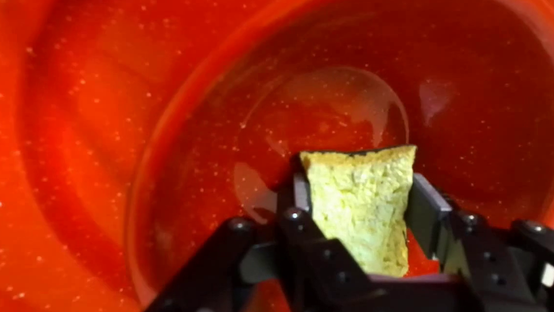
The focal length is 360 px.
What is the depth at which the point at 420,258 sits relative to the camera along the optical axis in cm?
16.7

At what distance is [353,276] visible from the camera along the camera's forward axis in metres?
0.09

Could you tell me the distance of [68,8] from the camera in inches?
4.62

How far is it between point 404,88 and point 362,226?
6.2 centimetres

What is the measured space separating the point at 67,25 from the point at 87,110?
2.9 cm

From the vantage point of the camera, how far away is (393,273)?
0.15m

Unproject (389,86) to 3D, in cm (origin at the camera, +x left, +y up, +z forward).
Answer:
(-4.8, 3.0, 15.2)

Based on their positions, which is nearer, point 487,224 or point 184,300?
point 184,300

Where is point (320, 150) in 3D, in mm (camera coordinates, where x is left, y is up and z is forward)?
(-19, 2, 157)

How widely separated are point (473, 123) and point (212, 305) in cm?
12.5

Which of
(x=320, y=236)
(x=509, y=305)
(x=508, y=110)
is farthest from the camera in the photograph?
(x=508, y=110)

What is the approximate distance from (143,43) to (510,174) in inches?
6.05

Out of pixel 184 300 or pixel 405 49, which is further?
pixel 405 49

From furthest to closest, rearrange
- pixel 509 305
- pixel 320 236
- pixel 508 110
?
1. pixel 508 110
2. pixel 320 236
3. pixel 509 305

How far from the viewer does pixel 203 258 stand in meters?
0.10

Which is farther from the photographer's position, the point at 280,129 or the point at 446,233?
the point at 280,129

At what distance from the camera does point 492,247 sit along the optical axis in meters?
0.10

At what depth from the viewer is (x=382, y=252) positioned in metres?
0.15

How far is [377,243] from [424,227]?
0.02 meters

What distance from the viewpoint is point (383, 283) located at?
3.76 inches

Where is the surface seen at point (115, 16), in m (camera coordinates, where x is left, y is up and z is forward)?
(0.054, 0.047, 0.122)

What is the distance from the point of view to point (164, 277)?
12.8cm

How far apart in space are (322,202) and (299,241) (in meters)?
0.04
